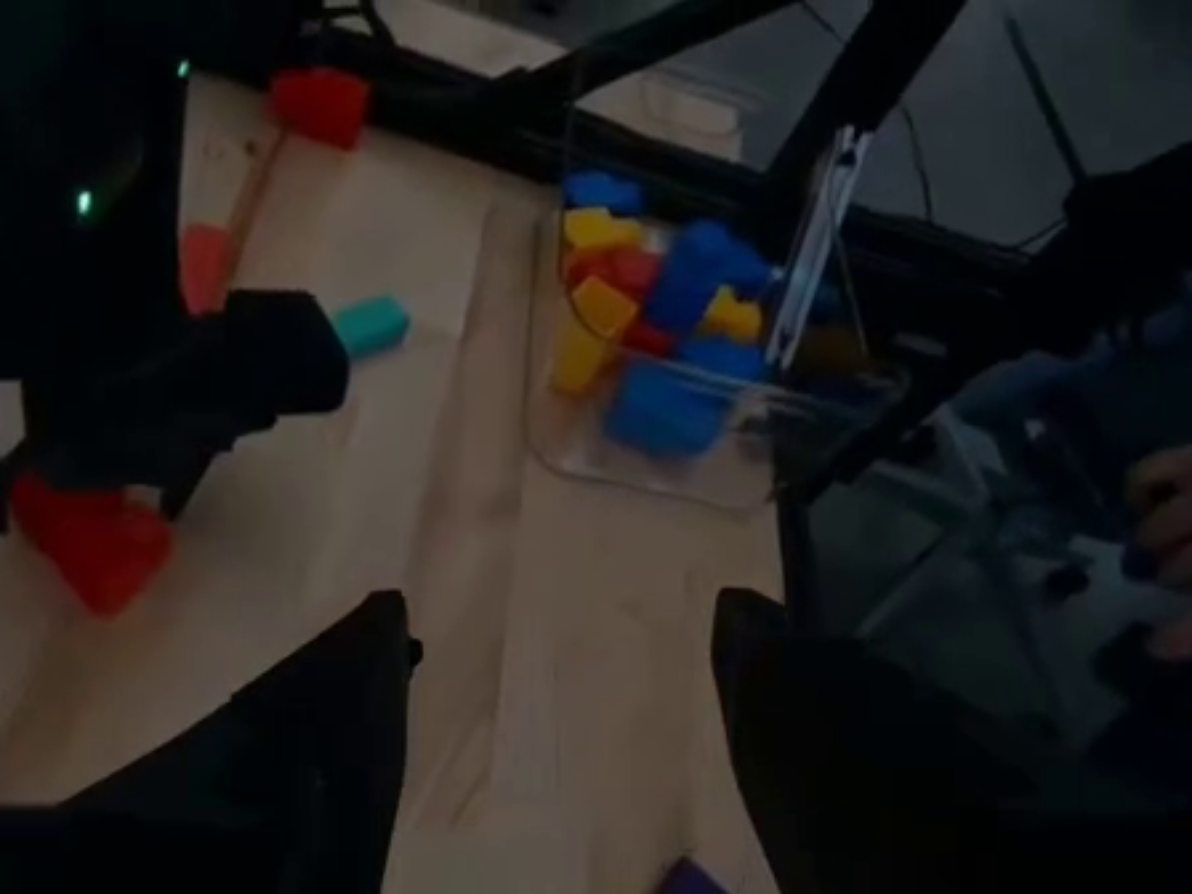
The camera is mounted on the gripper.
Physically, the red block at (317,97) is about 6 centimetres in length.
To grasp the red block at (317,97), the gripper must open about 4 centimetres.
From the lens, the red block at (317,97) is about 53 centimetres away.
